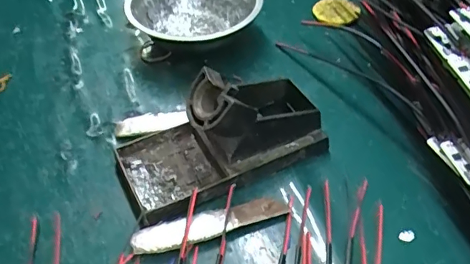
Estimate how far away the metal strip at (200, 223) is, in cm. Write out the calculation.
Endpoints: (131, 246), (286, 204)
True span ≈ 10.7 cm
Span in the image = √((286 - 131)² + (246 - 204)²) = 161 px
Focal length ≈ 490 px
Distance = focal length · true span / span in the image = 490 · 10.7 / 161 = 32.6 cm
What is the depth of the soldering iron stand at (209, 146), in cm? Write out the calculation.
Endpoints: (123, 189), (314, 104)
True span ≈ 15.0 cm
Span in the image = √((314 - 123)² + (189 - 104)²) = 209 px
Distance = focal length · true span / span in the image = 490 · 15.0 / 209 = 35.2 cm
